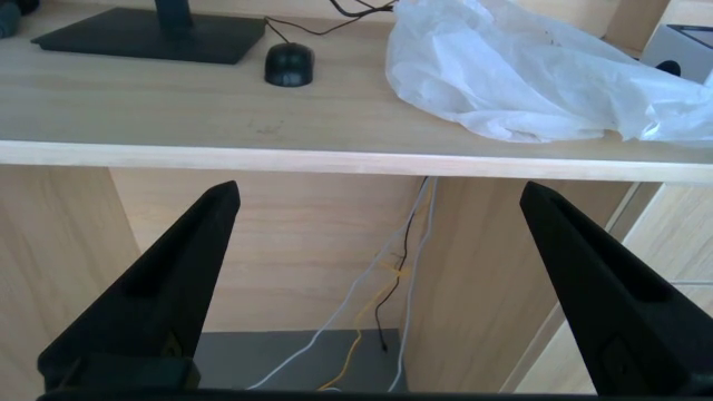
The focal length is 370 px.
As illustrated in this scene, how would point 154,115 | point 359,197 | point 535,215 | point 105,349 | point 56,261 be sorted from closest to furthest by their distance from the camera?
point 105,349 → point 535,215 → point 154,115 → point 56,261 → point 359,197

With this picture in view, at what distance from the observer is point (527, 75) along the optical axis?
0.29m

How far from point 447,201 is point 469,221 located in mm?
105

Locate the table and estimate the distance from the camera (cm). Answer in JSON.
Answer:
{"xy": [335, 139], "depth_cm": 28.7}

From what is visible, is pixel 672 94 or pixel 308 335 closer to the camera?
pixel 672 94

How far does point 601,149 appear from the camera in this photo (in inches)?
11.81

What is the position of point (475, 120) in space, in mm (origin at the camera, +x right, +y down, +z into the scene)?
(102, -74, 309)

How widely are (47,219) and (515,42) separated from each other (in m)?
0.76

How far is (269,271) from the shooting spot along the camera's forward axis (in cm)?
103.2

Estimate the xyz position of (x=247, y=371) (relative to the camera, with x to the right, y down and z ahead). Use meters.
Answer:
(-0.328, 0.500, 1.103)

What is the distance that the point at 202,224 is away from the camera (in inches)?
4.10

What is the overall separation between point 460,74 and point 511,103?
50 millimetres

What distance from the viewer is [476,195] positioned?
64.6 centimetres

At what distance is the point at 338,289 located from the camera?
3.613 ft

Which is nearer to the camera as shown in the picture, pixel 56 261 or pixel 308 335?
pixel 56 261

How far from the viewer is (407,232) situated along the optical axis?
3.063 feet

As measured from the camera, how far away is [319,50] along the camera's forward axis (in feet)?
1.63

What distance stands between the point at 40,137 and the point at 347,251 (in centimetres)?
78.9
